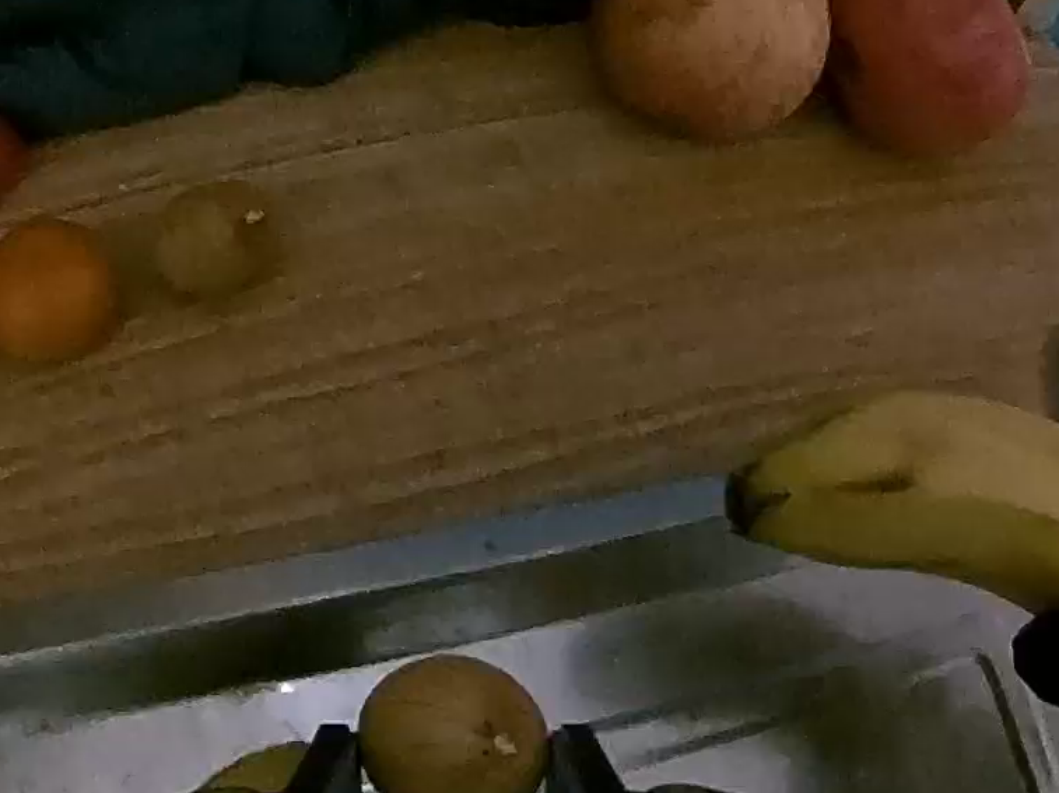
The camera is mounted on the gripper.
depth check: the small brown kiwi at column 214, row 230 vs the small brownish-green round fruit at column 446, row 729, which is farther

small brown kiwi

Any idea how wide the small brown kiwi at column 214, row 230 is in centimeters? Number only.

2.9

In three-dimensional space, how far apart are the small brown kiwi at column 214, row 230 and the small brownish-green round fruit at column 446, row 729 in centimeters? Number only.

13.0

